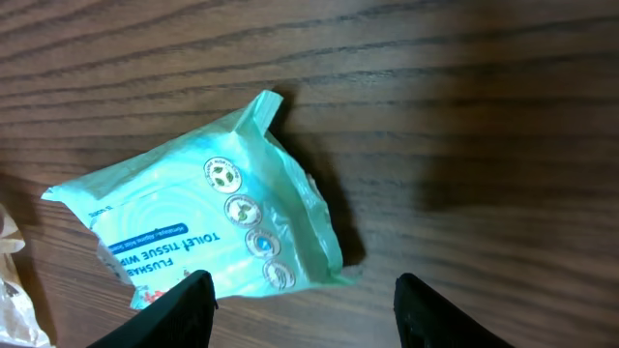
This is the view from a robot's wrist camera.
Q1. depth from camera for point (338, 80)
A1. 10.2 cm

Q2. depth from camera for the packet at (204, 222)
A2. 11.7 cm

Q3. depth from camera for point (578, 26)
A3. 7.8 cm

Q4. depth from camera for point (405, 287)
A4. 8.5 cm

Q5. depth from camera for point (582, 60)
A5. 8.0 cm

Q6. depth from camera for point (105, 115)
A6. 14.1 cm

